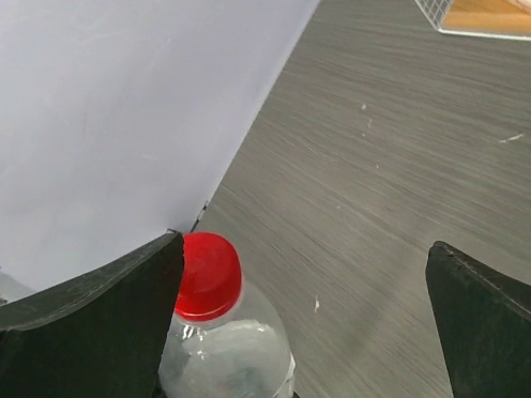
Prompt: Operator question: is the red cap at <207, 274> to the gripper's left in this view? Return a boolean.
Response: True

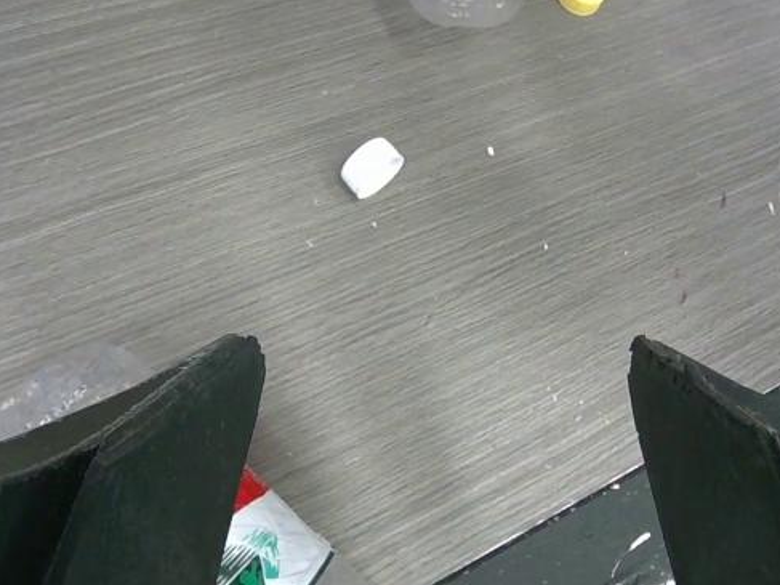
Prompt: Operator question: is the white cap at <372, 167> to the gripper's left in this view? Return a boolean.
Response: True

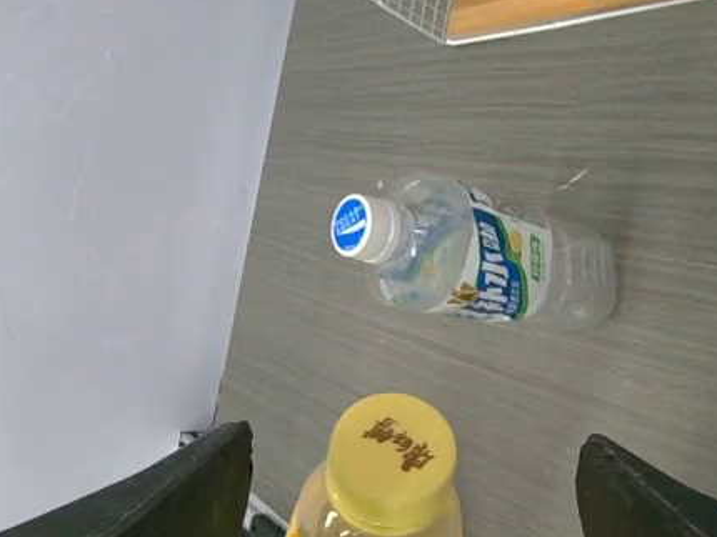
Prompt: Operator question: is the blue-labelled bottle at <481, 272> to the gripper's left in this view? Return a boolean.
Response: False

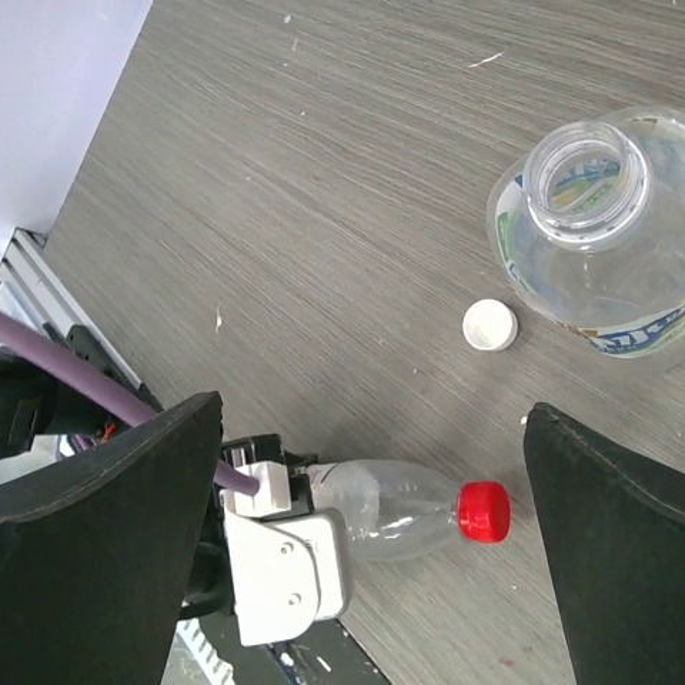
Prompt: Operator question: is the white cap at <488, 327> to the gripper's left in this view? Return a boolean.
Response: False

